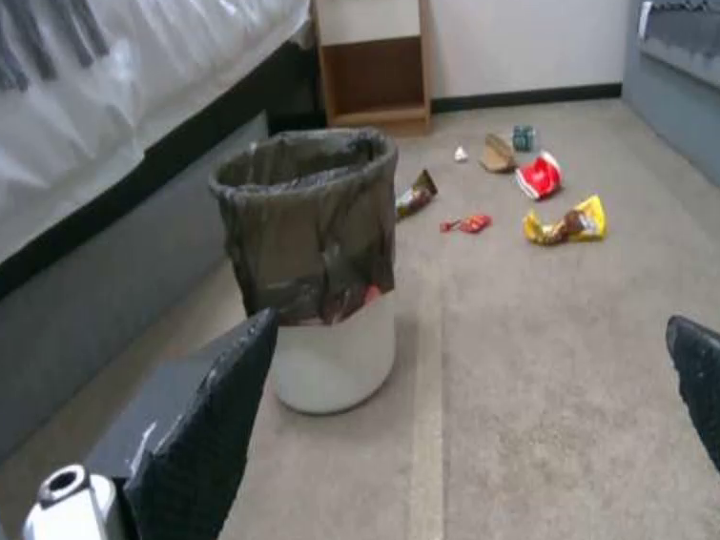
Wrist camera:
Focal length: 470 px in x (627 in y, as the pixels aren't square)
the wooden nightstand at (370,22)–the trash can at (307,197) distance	127.0 cm
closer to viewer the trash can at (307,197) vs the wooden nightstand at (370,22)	the trash can
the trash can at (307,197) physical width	20.1 cm
